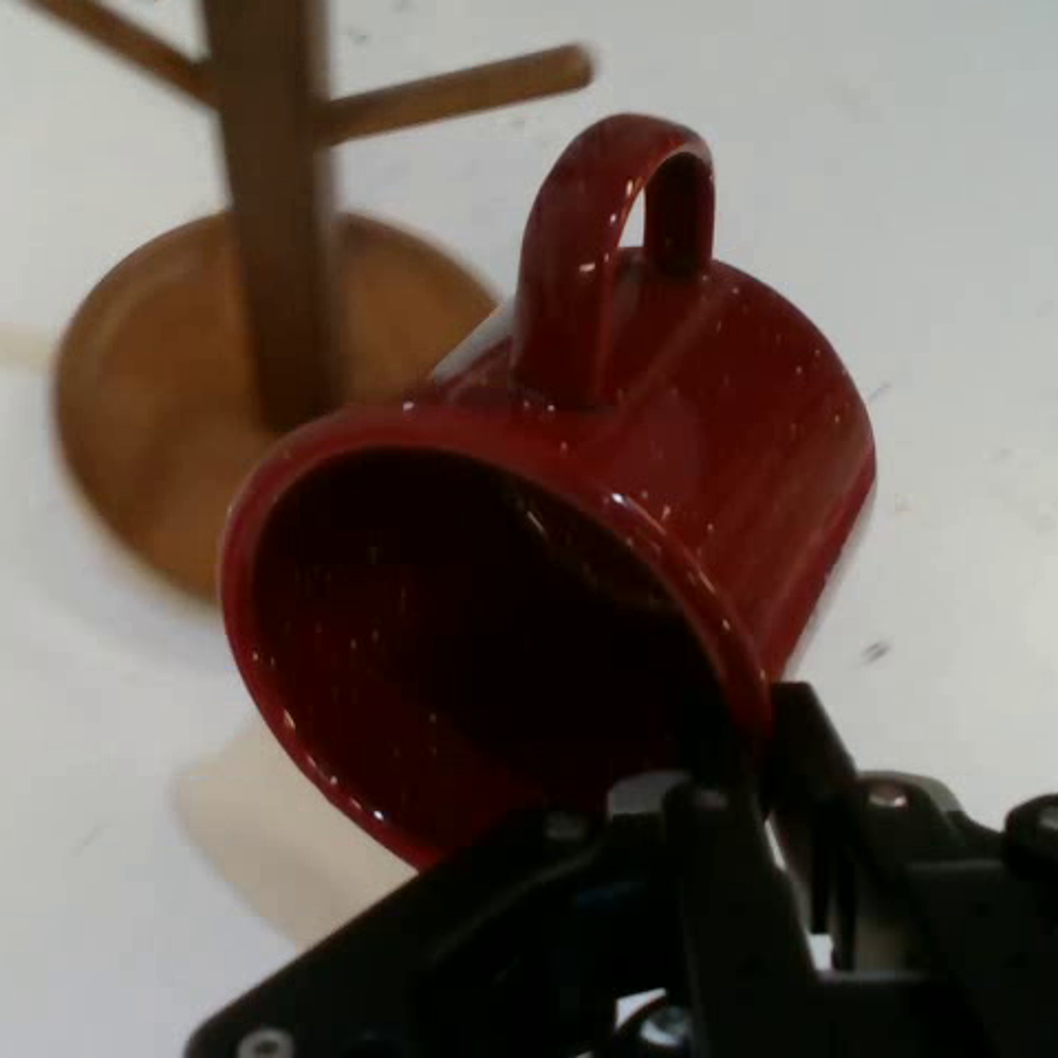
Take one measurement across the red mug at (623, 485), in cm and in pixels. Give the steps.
Actual size ~ 10.8 cm
Endpoints: (324, 792), (796, 310)
Size in pixels = sqrt((796 - 324)**2 + (792 - 310)**2) = 675 px
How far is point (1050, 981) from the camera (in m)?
0.099
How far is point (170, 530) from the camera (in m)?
0.399
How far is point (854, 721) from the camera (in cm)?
39.3
